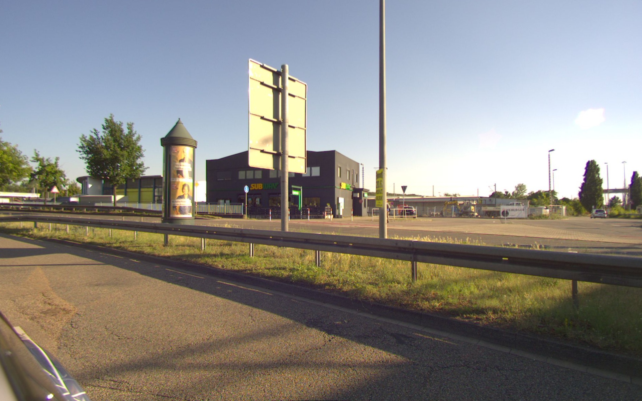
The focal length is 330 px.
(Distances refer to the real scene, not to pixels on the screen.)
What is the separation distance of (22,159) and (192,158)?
21.0 meters

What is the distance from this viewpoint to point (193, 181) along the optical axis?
54.8 ft

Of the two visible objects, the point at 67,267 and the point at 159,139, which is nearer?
the point at 67,267

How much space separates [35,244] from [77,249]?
128 inches

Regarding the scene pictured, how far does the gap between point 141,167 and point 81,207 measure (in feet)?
27.1

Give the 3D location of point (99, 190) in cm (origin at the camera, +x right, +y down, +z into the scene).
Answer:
(-3684, -143, 5681)

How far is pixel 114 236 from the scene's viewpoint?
12.4m

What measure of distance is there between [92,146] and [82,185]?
30466mm

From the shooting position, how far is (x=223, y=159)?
42.8 metres

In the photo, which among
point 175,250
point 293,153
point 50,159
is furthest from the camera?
point 50,159

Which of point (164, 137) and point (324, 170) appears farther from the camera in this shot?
point (324, 170)

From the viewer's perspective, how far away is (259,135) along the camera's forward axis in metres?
9.73

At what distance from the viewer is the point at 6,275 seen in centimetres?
717

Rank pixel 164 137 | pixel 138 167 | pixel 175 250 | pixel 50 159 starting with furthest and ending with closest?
pixel 50 159, pixel 138 167, pixel 164 137, pixel 175 250

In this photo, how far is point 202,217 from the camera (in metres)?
32.6

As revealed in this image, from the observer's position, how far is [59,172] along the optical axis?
3949 centimetres

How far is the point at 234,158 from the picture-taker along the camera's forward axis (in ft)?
138

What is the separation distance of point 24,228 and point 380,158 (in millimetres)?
19207

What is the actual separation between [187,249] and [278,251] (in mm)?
2467

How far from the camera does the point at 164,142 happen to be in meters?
16.1

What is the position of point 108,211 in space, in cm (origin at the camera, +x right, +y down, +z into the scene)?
(-2563, 140, 4111)

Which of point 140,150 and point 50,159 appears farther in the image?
point 50,159

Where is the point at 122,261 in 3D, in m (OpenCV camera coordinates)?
(-4.99, 1.55, 8.59)
